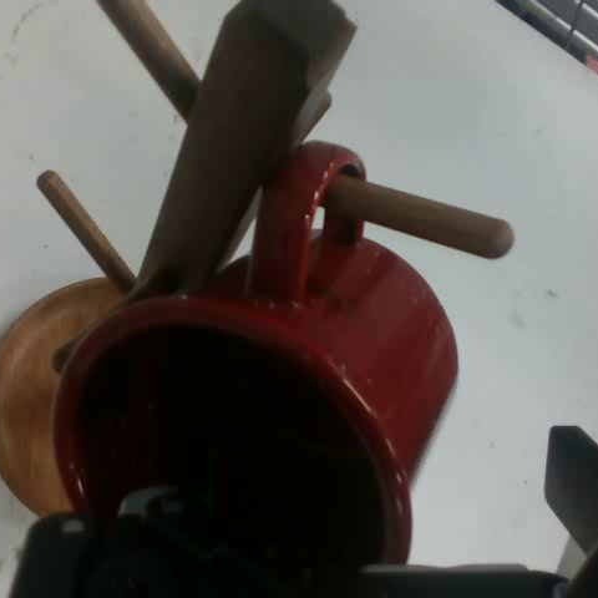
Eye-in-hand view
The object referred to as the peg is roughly 4.5 centimetres long.
